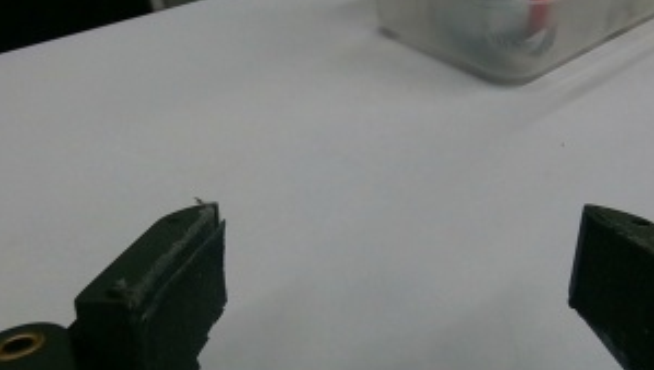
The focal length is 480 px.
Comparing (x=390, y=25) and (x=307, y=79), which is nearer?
(x=307, y=79)

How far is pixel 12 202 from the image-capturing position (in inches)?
8.76

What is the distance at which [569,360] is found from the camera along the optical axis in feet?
0.46

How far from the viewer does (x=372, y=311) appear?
0.16 meters

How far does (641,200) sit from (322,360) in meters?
0.15

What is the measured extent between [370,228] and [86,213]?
0.12 metres

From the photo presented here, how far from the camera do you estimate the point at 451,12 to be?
0.27 m

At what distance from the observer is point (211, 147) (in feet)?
0.80

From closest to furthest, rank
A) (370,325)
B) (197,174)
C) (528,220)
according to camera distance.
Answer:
(370,325)
(528,220)
(197,174)

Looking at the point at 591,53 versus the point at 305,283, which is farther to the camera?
the point at 591,53

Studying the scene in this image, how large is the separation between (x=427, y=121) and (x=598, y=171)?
0.09 meters

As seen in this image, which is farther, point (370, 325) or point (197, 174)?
point (197, 174)

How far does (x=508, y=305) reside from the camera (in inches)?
6.21

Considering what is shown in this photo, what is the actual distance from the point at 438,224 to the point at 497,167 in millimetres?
49

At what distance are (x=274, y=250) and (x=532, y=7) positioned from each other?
6.76 inches

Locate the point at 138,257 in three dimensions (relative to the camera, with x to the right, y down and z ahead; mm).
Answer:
(-29, 11, 76)

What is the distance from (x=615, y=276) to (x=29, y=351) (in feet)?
0.30

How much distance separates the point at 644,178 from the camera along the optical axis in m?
0.20

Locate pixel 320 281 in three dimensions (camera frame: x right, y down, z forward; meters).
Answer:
(-0.002, 0.035, 0.173)

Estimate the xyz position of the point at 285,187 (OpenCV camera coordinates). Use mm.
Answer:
(-18, 1, 216)

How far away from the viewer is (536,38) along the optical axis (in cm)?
24.6

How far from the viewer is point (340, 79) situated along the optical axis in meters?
0.29

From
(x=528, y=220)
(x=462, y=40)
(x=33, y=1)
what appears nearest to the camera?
(x=528, y=220)
